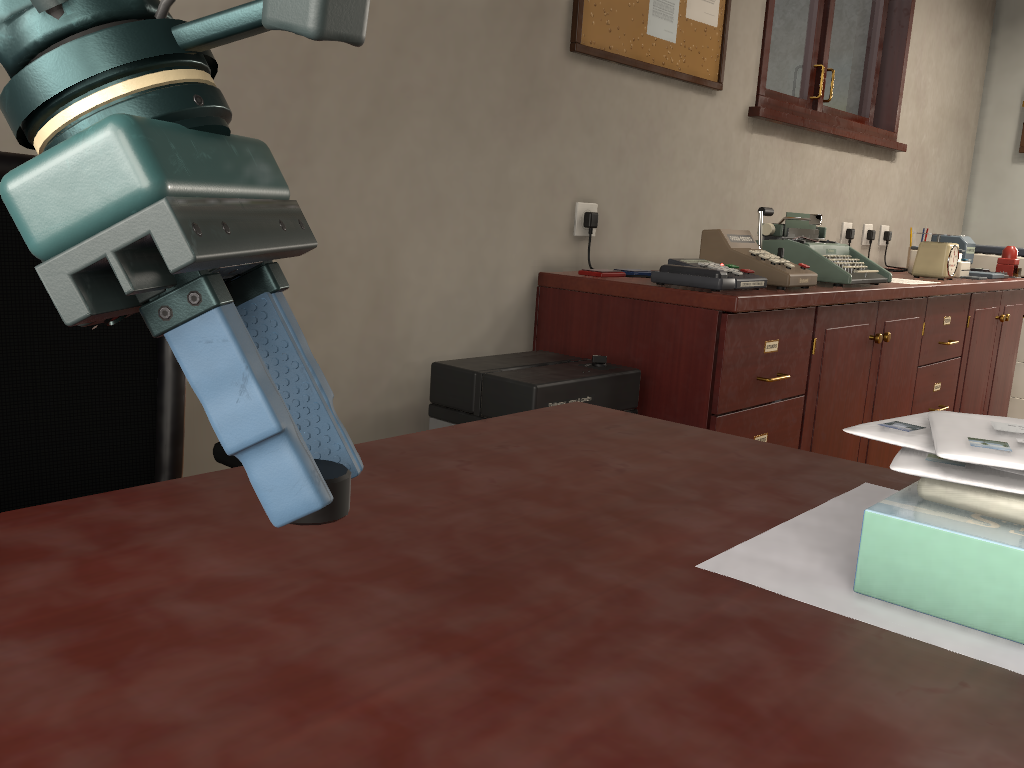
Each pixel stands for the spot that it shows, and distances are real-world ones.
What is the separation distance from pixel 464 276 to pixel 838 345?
1.008m

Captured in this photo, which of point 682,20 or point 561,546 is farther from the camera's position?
point 682,20

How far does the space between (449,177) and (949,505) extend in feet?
5.244

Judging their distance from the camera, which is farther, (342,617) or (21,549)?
(21,549)

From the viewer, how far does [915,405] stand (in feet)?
9.817

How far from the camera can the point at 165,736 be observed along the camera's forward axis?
0.371m

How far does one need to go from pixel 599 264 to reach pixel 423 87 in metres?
0.747

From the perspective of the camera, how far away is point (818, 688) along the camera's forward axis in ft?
1.458

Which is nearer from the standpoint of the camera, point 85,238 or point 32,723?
point 85,238

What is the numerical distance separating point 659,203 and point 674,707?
7.682 feet

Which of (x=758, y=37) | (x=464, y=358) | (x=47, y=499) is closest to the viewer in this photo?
(x=47, y=499)

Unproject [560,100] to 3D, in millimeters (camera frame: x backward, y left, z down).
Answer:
(-2254, -115, -675)

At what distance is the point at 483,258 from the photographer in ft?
7.046

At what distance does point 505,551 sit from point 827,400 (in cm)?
202.0

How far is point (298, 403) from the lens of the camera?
0.347 meters

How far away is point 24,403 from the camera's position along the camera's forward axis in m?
0.992

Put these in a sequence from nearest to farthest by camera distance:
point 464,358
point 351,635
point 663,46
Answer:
point 351,635 < point 464,358 < point 663,46

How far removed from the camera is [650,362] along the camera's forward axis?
6.916 ft

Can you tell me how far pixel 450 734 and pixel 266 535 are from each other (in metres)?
0.250

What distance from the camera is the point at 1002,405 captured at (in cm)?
378.6

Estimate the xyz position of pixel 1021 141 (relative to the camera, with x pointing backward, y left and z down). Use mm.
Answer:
(-4438, -2389, -1137)

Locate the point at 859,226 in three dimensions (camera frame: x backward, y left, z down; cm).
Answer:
(-372.2, -136.6, -61.9)

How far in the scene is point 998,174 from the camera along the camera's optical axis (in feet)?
14.923
